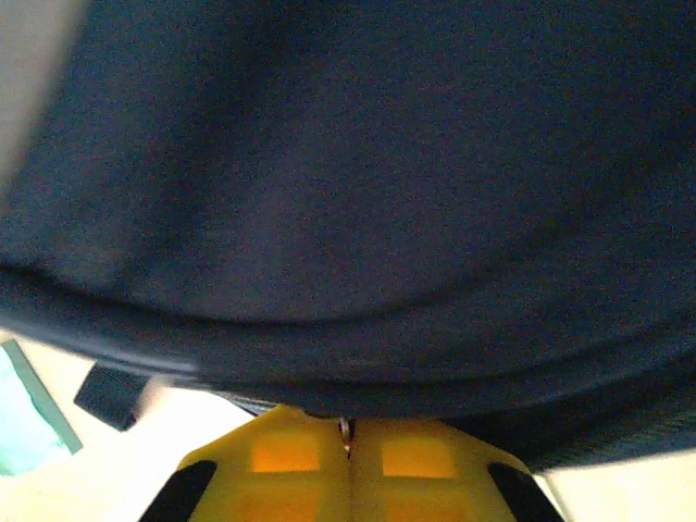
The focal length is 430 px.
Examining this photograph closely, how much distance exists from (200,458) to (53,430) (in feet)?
0.795

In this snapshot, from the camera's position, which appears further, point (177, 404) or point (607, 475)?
point (177, 404)

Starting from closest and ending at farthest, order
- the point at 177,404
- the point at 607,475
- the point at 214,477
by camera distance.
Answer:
1. the point at 214,477
2. the point at 607,475
3. the point at 177,404

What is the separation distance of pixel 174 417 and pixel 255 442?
0.168 metres

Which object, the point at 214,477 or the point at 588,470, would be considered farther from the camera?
the point at 588,470

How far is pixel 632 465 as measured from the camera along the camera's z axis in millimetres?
147

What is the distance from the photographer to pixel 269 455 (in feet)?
0.232

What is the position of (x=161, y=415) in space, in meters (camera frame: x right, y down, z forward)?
(-0.095, 0.080, 0.218)

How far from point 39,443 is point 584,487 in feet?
0.954

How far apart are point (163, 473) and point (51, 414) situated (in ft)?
0.248

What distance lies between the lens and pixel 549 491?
160 millimetres

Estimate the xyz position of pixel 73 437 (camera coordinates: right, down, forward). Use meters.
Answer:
(-0.160, 0.104, 0.248)

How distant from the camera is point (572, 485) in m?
0.157

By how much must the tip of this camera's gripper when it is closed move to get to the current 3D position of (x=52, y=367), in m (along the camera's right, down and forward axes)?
(-0.164, 0.025, 0.140)

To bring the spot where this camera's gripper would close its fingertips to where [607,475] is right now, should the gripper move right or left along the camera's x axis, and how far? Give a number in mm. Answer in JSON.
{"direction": "right", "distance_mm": 92}

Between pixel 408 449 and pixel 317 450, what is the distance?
0.051ft

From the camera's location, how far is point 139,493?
0.247 m

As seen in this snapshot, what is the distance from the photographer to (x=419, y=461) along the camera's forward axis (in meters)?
0.070

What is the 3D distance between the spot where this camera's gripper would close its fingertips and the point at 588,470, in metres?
0.112

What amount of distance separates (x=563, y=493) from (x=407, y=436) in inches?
4.89

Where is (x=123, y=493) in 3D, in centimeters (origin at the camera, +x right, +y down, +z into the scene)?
(-13.3, 13.9, 25.3)

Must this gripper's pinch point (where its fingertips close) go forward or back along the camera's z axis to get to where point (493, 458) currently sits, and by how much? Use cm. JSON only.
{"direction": "back", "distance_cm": 2.8}

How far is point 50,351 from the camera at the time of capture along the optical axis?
0.756ft

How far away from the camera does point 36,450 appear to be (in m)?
0.259

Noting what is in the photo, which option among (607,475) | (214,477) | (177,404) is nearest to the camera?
(214,477)

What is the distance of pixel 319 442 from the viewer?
0.236ft

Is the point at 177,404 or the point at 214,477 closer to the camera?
the point at 214,477
